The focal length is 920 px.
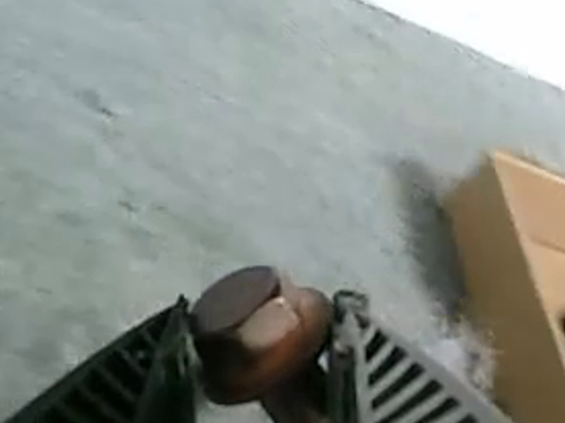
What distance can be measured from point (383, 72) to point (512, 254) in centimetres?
17.2

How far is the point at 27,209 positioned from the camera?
31.3 cm

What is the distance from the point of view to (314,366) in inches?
5.51

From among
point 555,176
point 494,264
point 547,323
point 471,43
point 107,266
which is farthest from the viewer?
point 471,43

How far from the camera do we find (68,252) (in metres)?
0.310

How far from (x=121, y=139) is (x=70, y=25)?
67 mm

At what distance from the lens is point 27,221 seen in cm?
30.9

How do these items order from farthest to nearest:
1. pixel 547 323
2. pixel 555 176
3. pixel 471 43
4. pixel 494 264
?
pixel 471 43
pixel 555 176
pixel 494 264
pixel 547 323

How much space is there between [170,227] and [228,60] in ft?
0.427

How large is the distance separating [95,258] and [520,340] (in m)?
0.175

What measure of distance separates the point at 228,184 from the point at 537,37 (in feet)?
1.033

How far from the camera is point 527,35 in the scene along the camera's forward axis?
1.993ft

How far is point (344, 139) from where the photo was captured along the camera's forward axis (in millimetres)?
458

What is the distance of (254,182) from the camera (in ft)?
1.288

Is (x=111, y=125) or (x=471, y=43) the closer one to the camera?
(x=111, y=125)

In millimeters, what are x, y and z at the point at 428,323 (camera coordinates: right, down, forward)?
(62, 48, 393)

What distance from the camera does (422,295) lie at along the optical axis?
1.330ft

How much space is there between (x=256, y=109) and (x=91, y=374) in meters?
0.324

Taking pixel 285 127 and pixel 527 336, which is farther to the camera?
pixel 285 127

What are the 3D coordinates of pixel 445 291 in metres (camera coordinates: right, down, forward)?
(0.073, 0.036, 0.418)

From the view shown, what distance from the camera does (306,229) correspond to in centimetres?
39.0

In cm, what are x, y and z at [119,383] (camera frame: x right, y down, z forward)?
(-2.0, 2.2, 11.6)

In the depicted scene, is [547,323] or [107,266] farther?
[547,323]
